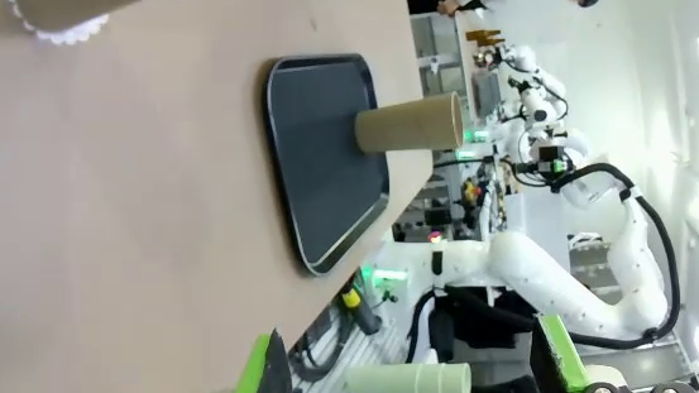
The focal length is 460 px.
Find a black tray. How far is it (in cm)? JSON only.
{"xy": [331, 186], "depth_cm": 61.9}
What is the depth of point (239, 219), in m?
0.422
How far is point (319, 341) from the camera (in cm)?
81.3
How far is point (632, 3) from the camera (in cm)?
403.7
